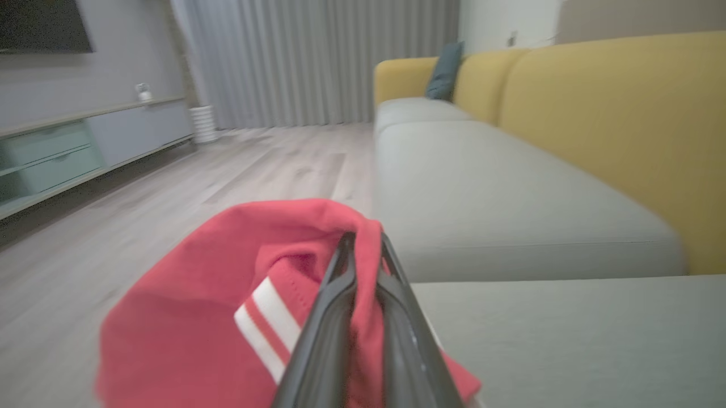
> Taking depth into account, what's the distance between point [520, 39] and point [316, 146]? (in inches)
68.1
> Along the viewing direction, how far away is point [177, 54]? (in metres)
2.663
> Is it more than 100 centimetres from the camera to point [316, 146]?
yes
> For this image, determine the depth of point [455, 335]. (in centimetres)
27.5
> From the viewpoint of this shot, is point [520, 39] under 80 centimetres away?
no
